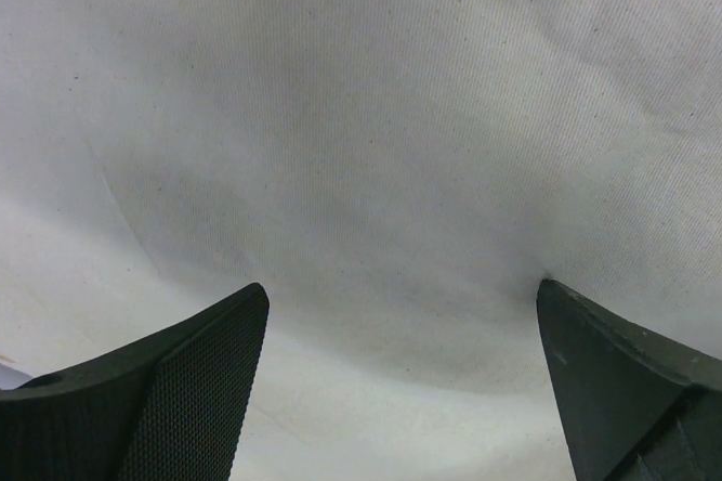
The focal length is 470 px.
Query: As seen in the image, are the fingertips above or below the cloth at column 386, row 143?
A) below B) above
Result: A
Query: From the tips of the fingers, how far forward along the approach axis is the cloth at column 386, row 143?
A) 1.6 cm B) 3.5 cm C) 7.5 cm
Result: A
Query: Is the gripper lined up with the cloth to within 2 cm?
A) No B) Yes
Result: A
